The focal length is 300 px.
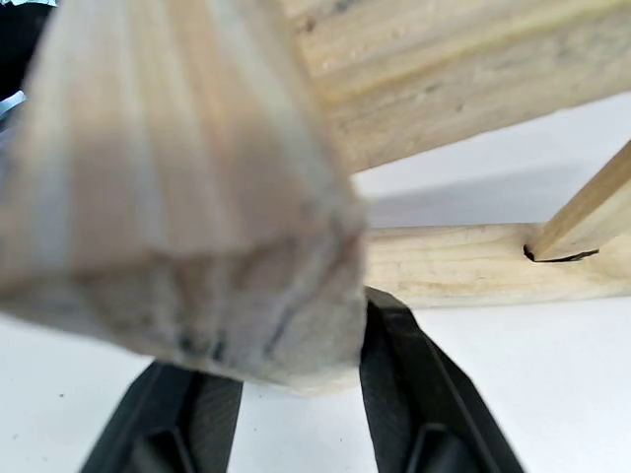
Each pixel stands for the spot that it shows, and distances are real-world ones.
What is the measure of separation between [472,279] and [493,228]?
0.026 meters

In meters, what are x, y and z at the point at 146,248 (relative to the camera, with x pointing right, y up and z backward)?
(-0.034, 0.002, -0.061)

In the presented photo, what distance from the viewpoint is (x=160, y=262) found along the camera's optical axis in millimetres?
62

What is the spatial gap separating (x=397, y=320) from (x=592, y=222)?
0.093 meters

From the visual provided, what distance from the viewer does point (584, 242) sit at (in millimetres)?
117

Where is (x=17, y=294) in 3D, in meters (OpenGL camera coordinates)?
(-0.061, -0.007, -0.061)

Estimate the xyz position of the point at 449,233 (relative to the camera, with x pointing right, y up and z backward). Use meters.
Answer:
(0.066, 0.012, -0.143)

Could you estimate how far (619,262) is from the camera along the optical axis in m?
0.134

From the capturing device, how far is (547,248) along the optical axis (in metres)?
0.125

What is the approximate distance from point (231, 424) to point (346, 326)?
3.6cm

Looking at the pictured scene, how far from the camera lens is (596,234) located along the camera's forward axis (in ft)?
0.368

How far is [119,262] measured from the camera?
0.060m

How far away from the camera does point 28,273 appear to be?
0.060 meters

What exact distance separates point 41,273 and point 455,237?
147mm

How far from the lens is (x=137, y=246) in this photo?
0.062m

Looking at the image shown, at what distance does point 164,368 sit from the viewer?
0.065m

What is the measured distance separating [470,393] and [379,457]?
26 mm
